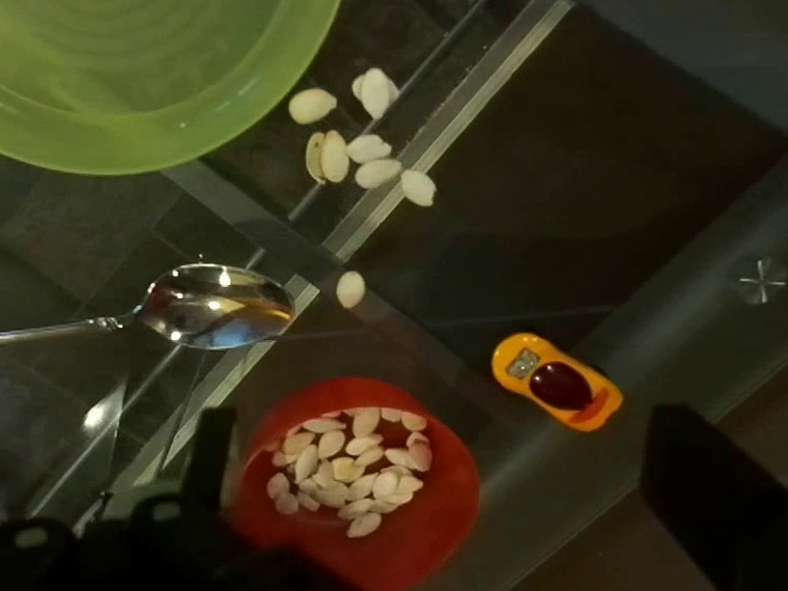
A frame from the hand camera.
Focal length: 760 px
Input: Planning a pinch grasp: is the orange toy car at (x=538, y=372) narrower than the 0.04 m finger gap? Format: JSON
Output: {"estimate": true}
Input: Of the shiny spoon at (x=216, y=307) and the red bowl at (x=386, y=561), which is a longer way from the camera? Format: JSON
Output: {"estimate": "red bowl"}
Input: camera to the orange toy car at (x=538, y=372) distance pls
Measure in m. Format: JSON
Output: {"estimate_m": 0.371}
